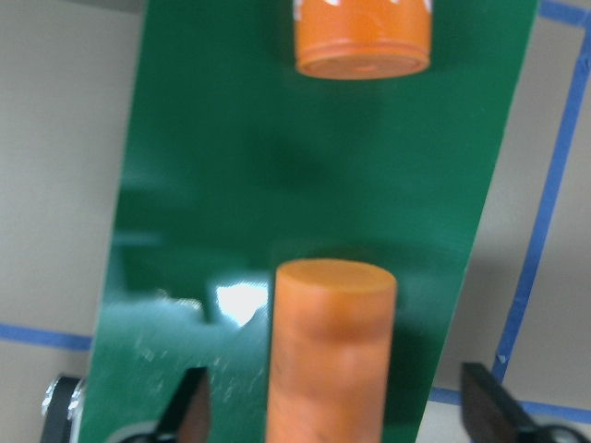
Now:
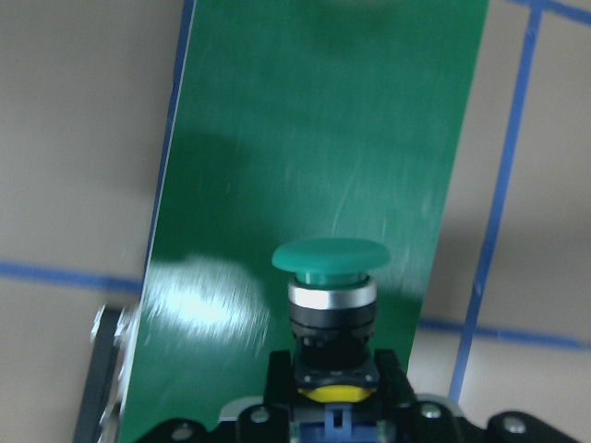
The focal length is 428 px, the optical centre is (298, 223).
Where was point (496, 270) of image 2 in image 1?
[525, 339]
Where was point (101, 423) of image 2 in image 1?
out of view
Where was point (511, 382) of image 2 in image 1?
out of view
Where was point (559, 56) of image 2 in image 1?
out of view
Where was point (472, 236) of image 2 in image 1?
[498, 299]
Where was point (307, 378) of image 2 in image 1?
moved
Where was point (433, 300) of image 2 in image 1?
[447, 371]
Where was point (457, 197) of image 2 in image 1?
[481, 253]
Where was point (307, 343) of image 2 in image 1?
moved
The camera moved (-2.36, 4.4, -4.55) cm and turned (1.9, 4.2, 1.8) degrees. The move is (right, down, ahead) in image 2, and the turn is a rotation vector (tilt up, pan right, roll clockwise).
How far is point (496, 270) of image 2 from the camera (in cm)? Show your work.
Same point in image 1: (525, 339)
Lens distortion: small
Corrected for the turn = (525, 339) rotated by (-1.9, -4.2, -1.8) degrees = (492, 343)
Shift in y = 343 − 270 = 73 px
Pixels from centre = 343 − 223 = 120 px
Depth = (focal length × move down − pixels from centre × move ahead) / shift = (428 × 4.4 − 120 × (-4.55)) / 73 = (1883.2 − (-546)) / 73 = 2429.2 / 73 = 33.3 cm
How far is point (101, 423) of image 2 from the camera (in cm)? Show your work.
Same point in image 1: out of view, so can't triangulate
Depth ≈ 23.3 cm
